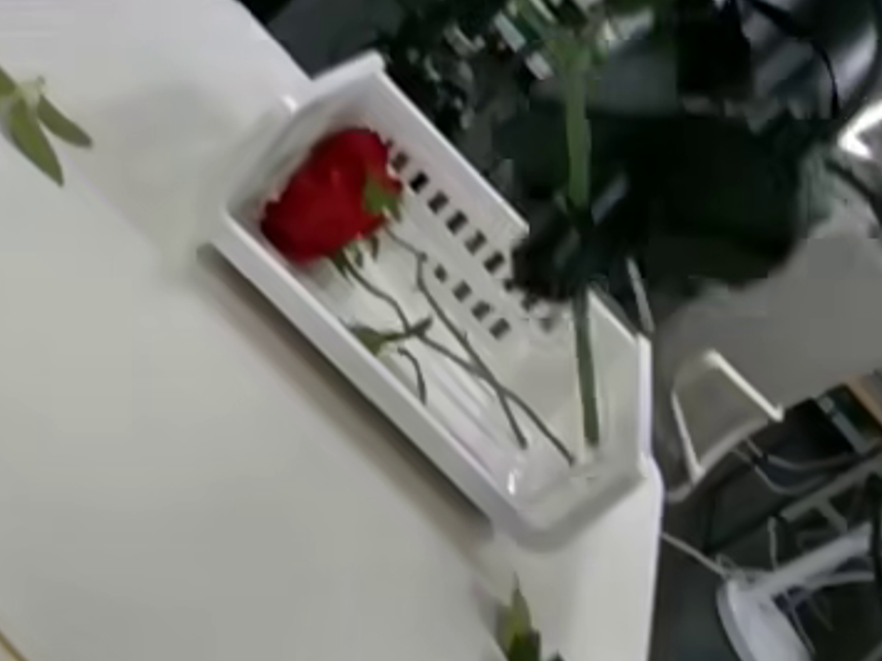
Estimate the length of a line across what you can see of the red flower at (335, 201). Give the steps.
Actual span ≈ 7.4 cm
Edges: (301, 167), (369, 235)
Span in pixels = √((369 − 301)² + (235 − 167)²) = 96 px
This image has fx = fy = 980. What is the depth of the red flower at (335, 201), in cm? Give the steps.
Depth = focal length × actual span ÷ span in pixels = 980 × 7.4 ÷ 96 = 75.5 cm
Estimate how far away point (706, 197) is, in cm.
34.0
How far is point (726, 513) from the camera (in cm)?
348.0
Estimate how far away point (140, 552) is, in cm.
49.2
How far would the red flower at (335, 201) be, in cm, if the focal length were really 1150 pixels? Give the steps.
Depth = focal length × actual span ÷ span in pixels = 1150 × 7.4 ÷ 96 = 88.6 cm
